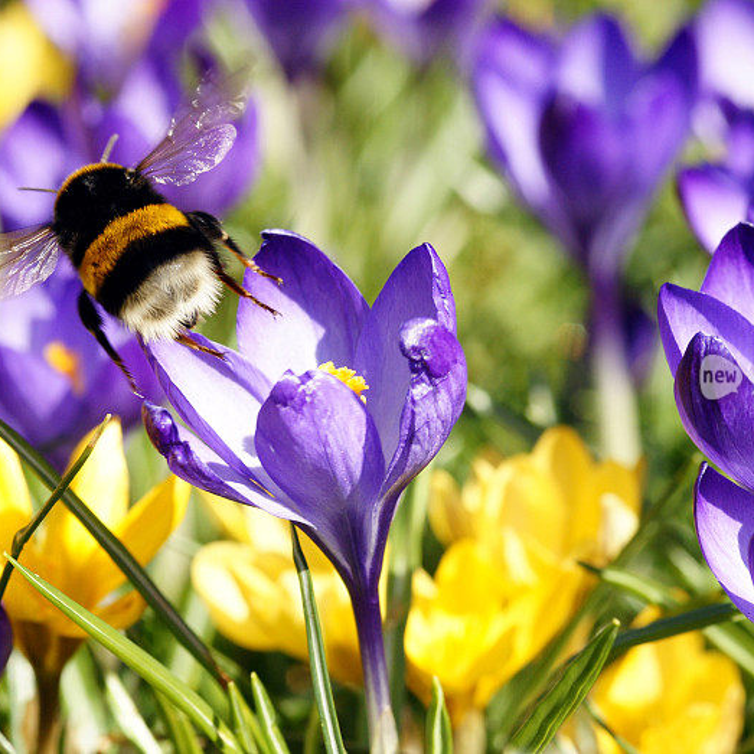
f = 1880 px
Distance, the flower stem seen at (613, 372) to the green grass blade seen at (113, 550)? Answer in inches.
5.5 in

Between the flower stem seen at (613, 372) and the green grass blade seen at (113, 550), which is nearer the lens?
the green grass blade

